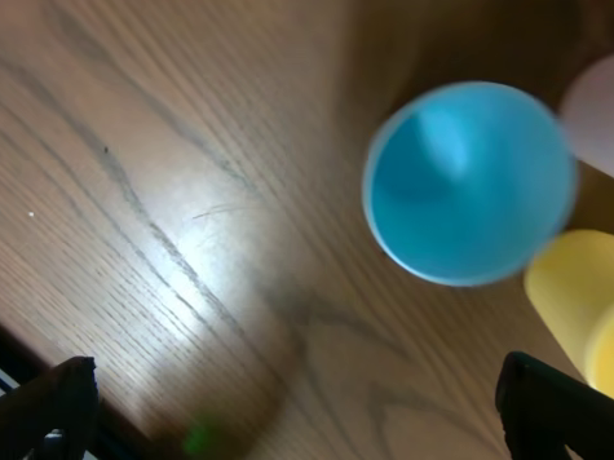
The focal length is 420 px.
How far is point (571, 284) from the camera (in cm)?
20.2
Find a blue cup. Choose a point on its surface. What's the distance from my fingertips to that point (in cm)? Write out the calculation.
Where the fingertips would meet: at (284, 377), depth ~ 9.5 cm
Blue cup: at (471, 175), depth ~ 22.9 cm
Ahead = object depth - fingertip depth = 22.9 - 9.5 = 13.4 cm
Right of the fingertips ~ 10.1 cm
Down from the fingertips ~ -6.3 cm
Straight-line distance = sqrt(ahead**2 + right**2 + down**2) = sqrt(13.4**2 + 10.1**2 + (-6.3)**2) = 17.9 cm
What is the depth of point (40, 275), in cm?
27.4
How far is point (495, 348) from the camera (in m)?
0.271
